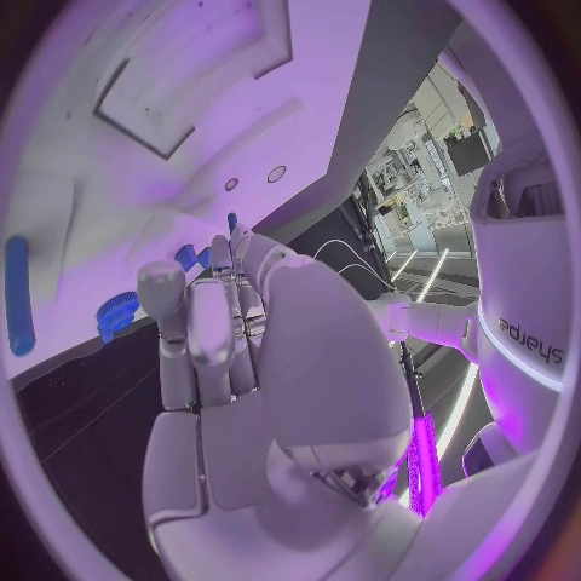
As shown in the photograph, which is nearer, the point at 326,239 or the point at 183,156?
the point at 183,156

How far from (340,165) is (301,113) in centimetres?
18.2

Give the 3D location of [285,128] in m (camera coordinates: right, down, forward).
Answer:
(0.000, -0.103, 0.107)

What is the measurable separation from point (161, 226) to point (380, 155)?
3.48 metres

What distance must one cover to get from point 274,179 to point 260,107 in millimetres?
91

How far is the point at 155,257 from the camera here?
135 mm

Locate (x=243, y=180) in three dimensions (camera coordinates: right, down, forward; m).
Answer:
(-0.038, -0.080, 0.136)

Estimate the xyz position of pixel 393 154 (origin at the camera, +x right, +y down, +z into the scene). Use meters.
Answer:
(2.083, -2.071, 2.289)

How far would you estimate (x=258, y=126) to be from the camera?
0.294 ft

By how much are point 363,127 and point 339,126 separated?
0.201 feet

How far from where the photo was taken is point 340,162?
0.783 ft

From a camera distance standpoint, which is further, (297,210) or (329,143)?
(297,210)

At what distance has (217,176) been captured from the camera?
10.8 centimetres

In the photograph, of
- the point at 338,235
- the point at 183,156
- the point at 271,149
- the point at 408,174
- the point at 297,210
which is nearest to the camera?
the point at 183,156

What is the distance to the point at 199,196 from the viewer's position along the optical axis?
11.5 cm

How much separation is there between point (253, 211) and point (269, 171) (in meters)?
0.07

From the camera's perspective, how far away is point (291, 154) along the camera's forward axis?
0.472 ft

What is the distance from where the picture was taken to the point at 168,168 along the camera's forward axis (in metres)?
0.07

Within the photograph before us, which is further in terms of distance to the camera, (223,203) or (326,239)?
(326,239)

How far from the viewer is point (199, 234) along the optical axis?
6.37 inches

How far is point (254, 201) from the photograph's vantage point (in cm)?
18.6

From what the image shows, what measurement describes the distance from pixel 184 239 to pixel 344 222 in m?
0.67

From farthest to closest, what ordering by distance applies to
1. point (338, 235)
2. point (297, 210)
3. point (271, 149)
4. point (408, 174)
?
point (408, 174) → point (338, 235) → point (297, 210) → point (271, 149)
